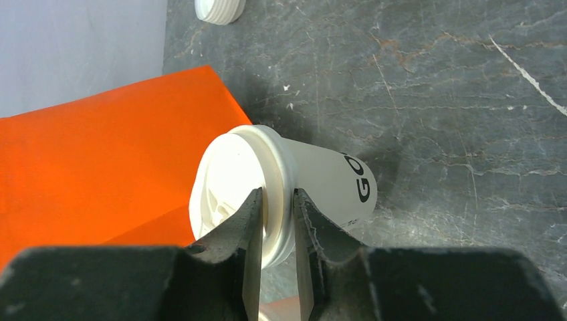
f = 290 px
Would point (412,98) be more than 12 cm from the camera in this shot? Answer: Yes.
Which one is more distant from the lens: point (490,215) or point (432,184)? Tell me briefly. Answer: That's point (432,184).
distance camera point (64,138)
Tell me briefly. Answer: It's 28.1 cm away.
Could you work out the distance between point (84,168) and point (412,98)? Tell me briefly. Answer: My estimate is 29.4 cm.
Please tell me the depth of point (84,168) as seen from the camera. Tell me briefly. Answer: The camera is 26.3 cm from point (84,168).
For this image, determine the depth of point (198,110). Tell me briefly. Answer: 32.6 cm, roughly.
Where along the depth axis is point (553,166), counting from the camera? Tell me briefly. Answer: It's roughly 16.9 cm from the lens.
If you measured straight from point (432,184) to point (553,166) with a ruler, what would you get? Tell me briefly. Answer: Roughly 7.1 cm.
